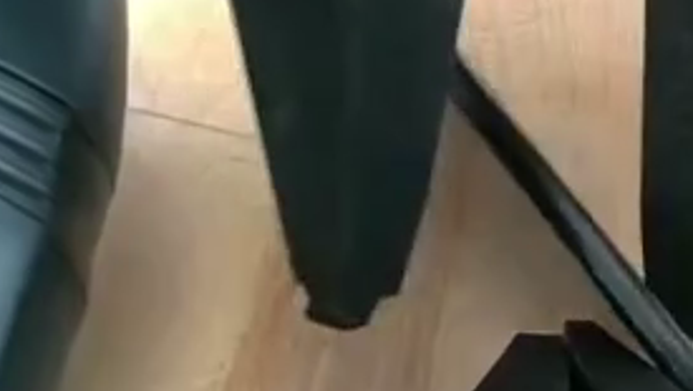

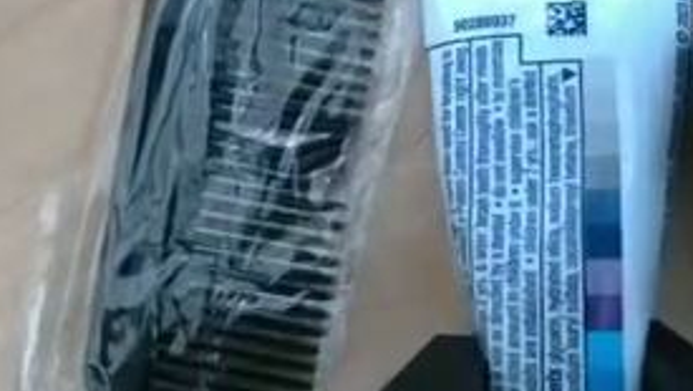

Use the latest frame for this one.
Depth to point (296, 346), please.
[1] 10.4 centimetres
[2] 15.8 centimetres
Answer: 1
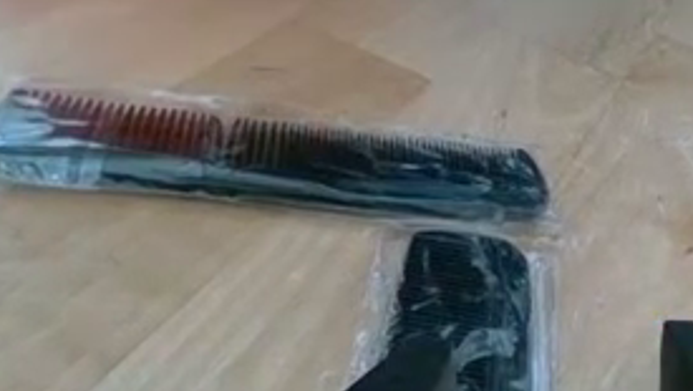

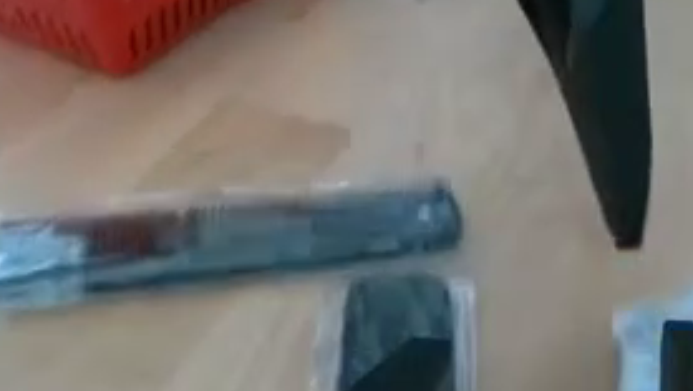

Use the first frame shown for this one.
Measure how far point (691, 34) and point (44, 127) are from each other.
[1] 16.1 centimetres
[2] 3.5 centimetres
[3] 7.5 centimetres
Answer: 3
